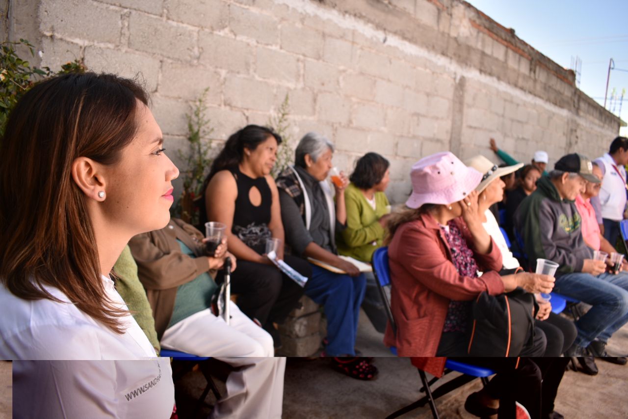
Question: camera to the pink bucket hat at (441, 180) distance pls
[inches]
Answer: approx. 103.8 in

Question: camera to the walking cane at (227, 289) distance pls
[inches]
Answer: approx. 100.6 in

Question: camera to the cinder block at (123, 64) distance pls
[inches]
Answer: approx. 117.0 in

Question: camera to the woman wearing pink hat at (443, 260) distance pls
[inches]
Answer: approx. 103.1 in

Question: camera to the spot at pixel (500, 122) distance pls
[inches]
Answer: approx. 131.6 in

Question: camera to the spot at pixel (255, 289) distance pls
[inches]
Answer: approx. 136.1 in

